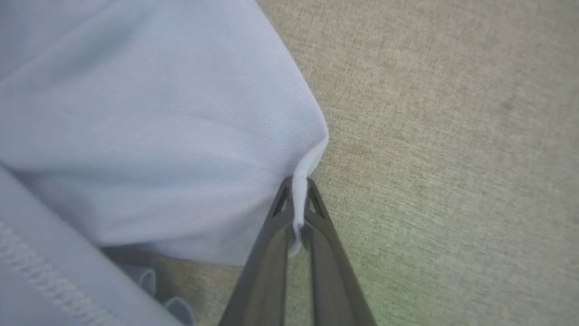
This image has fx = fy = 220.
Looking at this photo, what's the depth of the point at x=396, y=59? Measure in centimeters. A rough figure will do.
10 centimeters

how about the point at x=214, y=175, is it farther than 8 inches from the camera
No

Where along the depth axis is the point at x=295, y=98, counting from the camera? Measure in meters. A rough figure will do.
0.10 meters

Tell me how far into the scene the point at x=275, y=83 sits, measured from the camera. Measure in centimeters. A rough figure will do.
10 centimeters

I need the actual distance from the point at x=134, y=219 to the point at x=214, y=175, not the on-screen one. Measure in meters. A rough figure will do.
0.04 meters

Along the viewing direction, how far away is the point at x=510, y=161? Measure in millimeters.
96 millimeters

